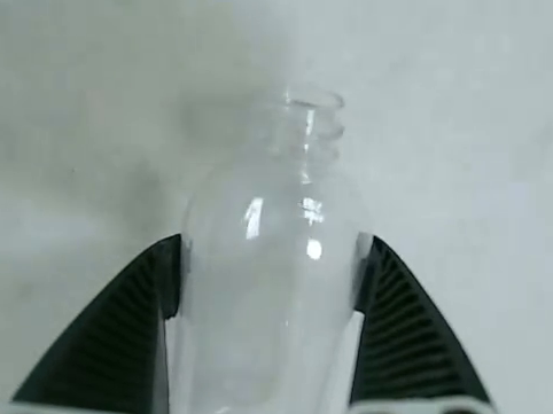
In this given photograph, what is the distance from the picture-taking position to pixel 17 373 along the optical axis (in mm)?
150

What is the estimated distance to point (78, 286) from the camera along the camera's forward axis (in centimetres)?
14.2

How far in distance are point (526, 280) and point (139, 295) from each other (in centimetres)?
12.3

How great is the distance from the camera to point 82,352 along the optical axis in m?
0.092

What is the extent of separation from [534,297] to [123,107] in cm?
14.0

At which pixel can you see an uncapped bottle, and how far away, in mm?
(297,158), 134 mm

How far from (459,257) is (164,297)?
9.0 centimetres

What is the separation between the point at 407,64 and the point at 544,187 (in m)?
0.059

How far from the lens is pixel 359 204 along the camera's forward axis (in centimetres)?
14.2

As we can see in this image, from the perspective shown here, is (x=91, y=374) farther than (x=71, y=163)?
No

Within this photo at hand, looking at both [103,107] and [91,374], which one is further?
[103,107]

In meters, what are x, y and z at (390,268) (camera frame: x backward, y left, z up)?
(-0.121, -0.027, -0.015)

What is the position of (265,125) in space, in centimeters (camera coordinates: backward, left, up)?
(-13.2, 0.3, 2.1)

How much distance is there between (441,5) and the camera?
0.128 meters

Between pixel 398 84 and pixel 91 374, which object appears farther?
pixel 398 84

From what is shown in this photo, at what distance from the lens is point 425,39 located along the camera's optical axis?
130 mm

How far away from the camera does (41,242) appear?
13.5 centimetres

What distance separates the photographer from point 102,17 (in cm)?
11.6
